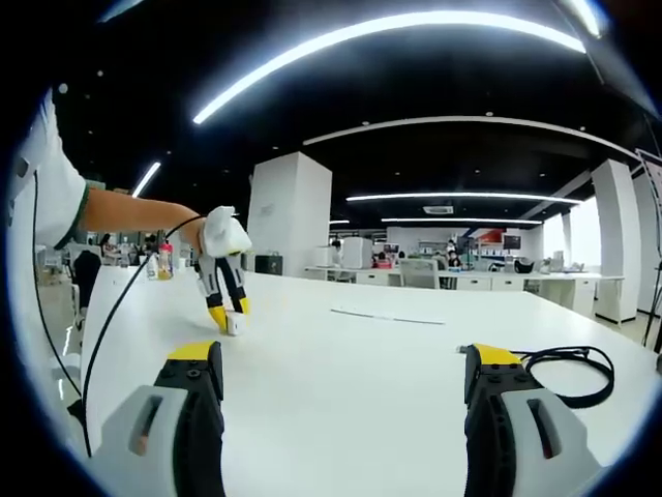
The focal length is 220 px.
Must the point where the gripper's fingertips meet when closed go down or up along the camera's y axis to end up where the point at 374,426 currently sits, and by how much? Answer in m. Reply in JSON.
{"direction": "down", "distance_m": 0.095}

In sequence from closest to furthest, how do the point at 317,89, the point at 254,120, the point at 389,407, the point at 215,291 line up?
the point at 389,407 → the point at 215,291 → the point at 317,89 → the point at 254,120

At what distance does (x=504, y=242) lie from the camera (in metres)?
4.263

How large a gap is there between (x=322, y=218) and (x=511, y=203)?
4.837 meters

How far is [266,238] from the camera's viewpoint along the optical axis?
131.78 inches

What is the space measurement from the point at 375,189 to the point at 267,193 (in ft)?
8.777

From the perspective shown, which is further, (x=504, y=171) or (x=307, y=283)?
(x=504, y=171)

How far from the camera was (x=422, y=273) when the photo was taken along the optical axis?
205.9 cm

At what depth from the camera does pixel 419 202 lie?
494.9 centimetres

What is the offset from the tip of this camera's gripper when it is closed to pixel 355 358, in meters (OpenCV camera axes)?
(0.006, 0.099, 0.161)

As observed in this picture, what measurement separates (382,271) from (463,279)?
3.135ft

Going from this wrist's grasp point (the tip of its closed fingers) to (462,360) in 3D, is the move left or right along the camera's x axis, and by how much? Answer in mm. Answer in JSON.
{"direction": "right", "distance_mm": 161}

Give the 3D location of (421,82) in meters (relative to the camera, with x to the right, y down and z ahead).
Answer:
(0.877, -1.905, 1.785)

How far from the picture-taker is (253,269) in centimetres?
337.8

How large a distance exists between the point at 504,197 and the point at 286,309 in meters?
5.676

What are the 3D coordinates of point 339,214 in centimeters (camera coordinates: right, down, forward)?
(-8.9, -93.0, 543.9)

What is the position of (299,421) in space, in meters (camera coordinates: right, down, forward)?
(-0.038, 0.149, 0.145)

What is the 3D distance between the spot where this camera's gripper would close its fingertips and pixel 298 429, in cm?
10.5

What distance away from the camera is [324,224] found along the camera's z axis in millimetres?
3919

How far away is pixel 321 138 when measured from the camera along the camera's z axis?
118.37 inches

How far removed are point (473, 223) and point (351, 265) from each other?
4.119 m

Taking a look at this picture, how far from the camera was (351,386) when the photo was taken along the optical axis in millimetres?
213

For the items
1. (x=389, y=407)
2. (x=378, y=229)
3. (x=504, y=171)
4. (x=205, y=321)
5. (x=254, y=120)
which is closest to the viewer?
(x=389, y=407)

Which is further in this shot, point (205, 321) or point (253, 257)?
point (253, 257)

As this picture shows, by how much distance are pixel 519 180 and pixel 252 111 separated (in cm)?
510.9

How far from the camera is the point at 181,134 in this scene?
2.402 meters
